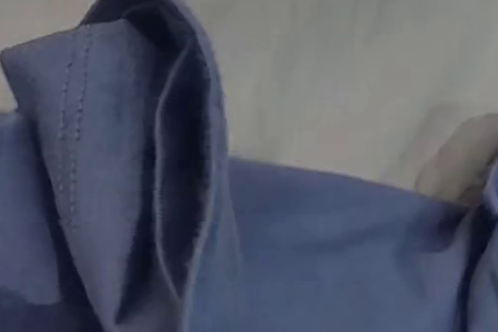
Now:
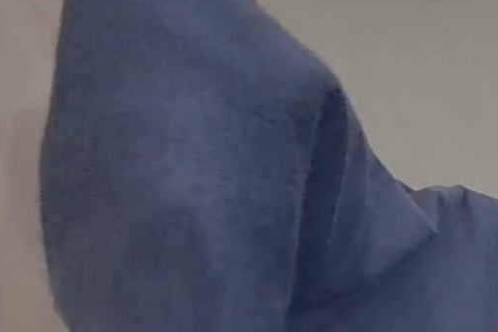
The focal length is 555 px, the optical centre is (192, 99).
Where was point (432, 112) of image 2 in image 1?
out of view
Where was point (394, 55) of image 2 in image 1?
out of view
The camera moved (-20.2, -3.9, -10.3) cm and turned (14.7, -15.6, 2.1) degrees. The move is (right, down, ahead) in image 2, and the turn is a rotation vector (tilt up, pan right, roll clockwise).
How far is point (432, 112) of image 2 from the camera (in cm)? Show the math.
In image 1: out of view, so can't triangulate
Depth by eye: about 28.5 cm
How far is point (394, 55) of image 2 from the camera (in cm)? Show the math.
In image 1: out of view, so can't triangulate
Depth by eye: about 30.1 cm
